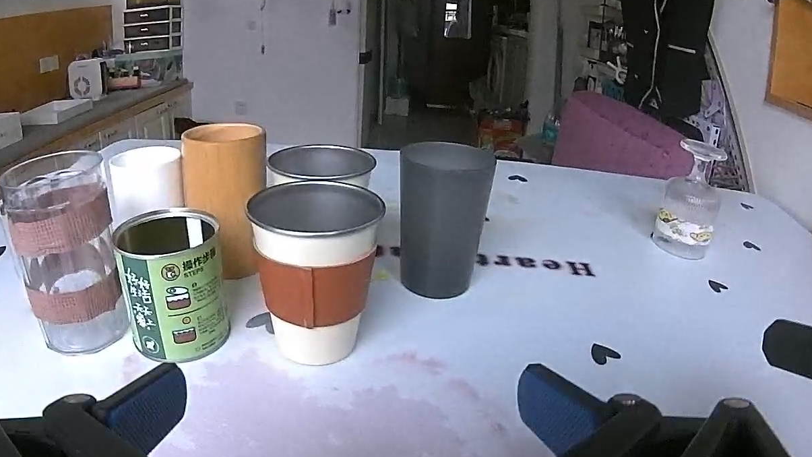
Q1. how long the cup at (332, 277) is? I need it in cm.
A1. About 11.7 centimetres.

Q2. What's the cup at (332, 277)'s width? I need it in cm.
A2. About 6.8 centimetres.

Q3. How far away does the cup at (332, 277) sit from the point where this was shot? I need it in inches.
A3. About 11.2 inches.

